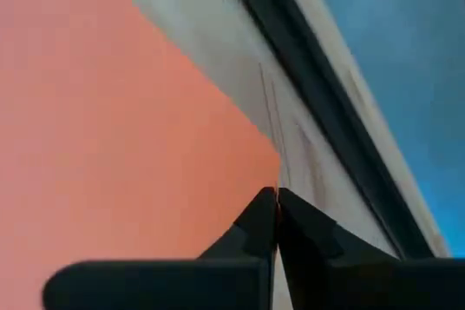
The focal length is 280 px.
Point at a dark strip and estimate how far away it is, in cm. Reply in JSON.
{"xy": [278, 16], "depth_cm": 13.9}
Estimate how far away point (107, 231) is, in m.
0.166
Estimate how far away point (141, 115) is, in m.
0.153
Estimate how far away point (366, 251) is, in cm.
6.1
